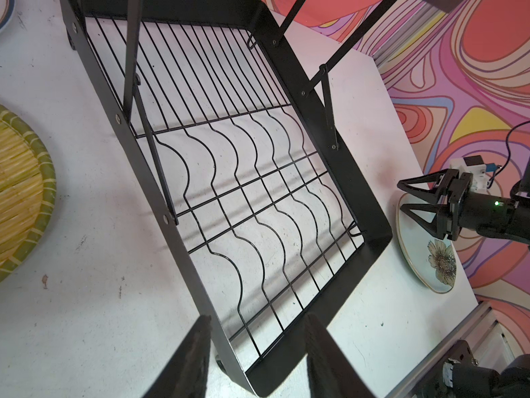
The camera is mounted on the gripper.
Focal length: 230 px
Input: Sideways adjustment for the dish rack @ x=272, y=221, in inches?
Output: right by 0.9 in
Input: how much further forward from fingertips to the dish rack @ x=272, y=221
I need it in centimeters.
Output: 19.8 cm
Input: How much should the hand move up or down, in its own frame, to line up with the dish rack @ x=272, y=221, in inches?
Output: down by 2.9 in
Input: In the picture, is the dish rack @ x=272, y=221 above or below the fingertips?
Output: above
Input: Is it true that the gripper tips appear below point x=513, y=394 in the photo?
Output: no
